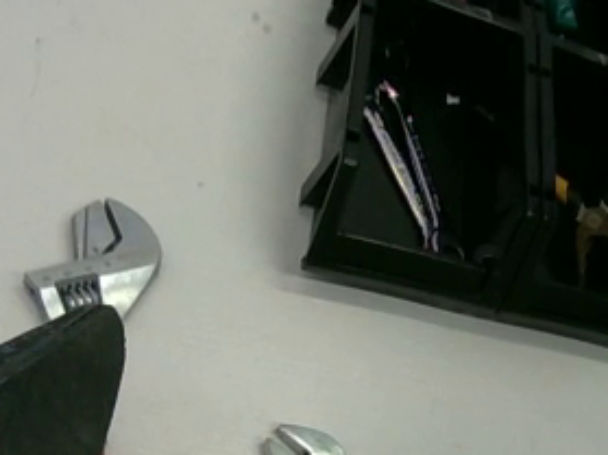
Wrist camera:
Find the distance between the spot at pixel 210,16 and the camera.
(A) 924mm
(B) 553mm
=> (B)
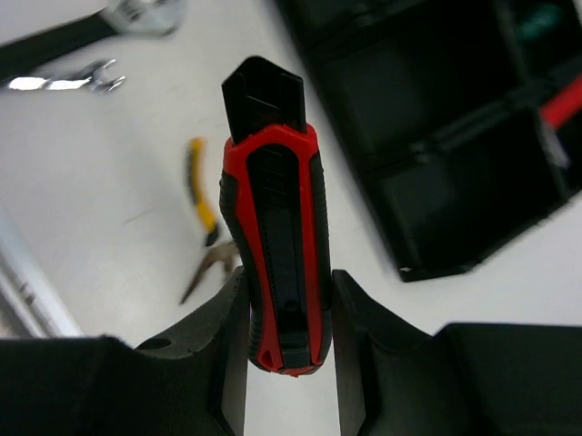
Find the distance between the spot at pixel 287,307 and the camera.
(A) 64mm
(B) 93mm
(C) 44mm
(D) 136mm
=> (D)
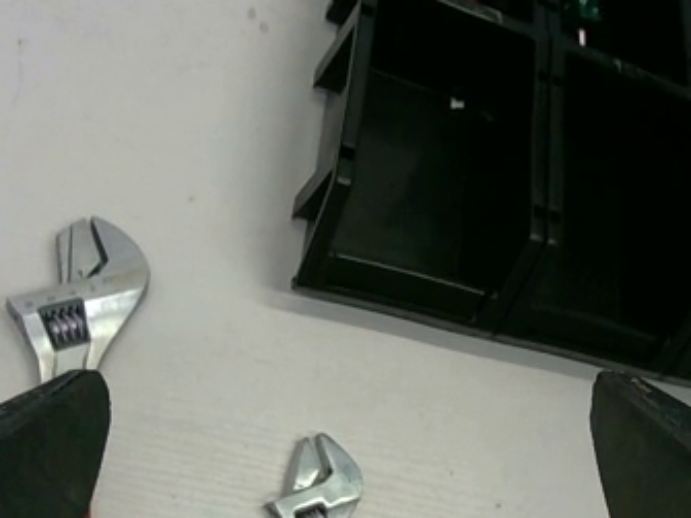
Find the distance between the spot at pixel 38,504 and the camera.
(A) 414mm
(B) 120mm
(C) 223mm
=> (B)
